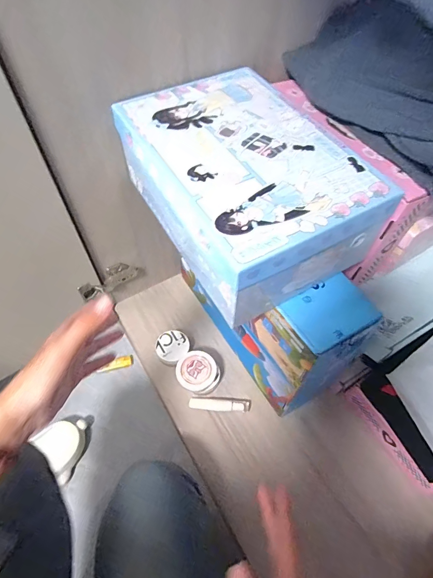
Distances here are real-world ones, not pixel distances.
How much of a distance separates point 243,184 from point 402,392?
15.64 inches

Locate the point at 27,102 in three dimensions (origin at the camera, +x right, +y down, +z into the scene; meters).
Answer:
(-0.208, -0.205, 0.391)

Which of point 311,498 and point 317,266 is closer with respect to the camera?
point 317,266

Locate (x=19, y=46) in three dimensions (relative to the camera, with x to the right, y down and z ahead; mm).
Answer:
(-195, -240, 351)

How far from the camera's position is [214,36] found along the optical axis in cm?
44.9

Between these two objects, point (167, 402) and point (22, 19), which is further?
point (167, 402)

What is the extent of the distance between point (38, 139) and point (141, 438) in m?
0.586

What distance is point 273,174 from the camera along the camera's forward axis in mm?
370

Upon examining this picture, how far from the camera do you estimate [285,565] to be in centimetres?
30.0

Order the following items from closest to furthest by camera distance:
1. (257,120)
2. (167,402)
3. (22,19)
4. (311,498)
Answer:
1. (22,19)
2. (257,120)
3. (311,498)
4. (167,402)

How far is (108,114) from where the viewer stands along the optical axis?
1.483 feet

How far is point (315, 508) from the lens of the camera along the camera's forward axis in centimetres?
54.5

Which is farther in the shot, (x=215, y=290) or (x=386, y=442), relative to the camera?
(x=386, y=442)

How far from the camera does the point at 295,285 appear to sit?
40.3 cm

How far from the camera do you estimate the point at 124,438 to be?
2.390 feet

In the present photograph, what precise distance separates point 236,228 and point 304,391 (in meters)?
0.399

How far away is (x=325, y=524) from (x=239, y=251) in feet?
1.546

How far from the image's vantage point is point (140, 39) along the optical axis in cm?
40.7

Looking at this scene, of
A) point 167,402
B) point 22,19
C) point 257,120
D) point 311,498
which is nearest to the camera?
point 22,19

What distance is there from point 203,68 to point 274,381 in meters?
0.461

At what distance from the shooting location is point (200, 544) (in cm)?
42.7

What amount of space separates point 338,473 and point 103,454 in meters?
0.442

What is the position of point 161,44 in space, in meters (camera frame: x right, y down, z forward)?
(-0.066, -0.290, 0.419)
